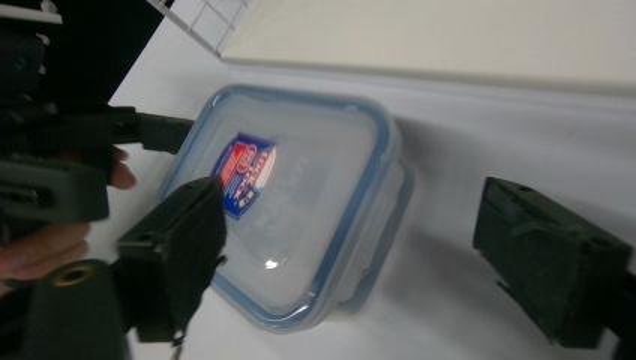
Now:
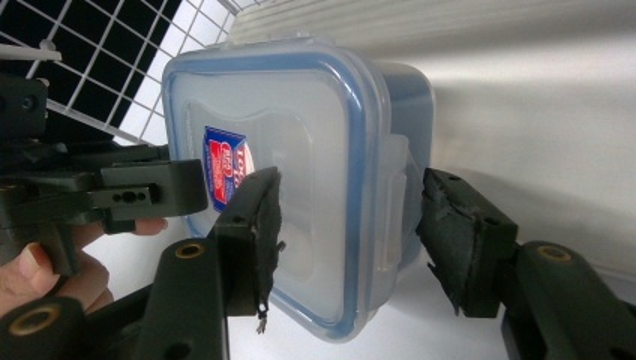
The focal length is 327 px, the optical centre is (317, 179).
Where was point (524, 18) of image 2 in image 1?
out of view
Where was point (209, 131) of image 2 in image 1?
moved
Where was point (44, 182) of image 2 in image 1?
moved
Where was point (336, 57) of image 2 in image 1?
moved
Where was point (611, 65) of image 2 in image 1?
out of view
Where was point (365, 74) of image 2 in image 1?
moved
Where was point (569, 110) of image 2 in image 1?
out of view
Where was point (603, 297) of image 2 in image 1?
on the gripper
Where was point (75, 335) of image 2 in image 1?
on the gripper
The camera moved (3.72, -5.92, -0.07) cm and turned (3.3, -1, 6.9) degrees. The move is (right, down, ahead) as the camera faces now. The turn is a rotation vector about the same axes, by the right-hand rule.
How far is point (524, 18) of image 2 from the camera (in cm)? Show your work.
Match in image 1: out of view, so can't triangulate
Depth by eye ~ 13.8 cm
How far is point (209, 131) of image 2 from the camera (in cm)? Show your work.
Match in image 1: it moved, so can't triangulate
Depth by eye ~ 15.1 cm
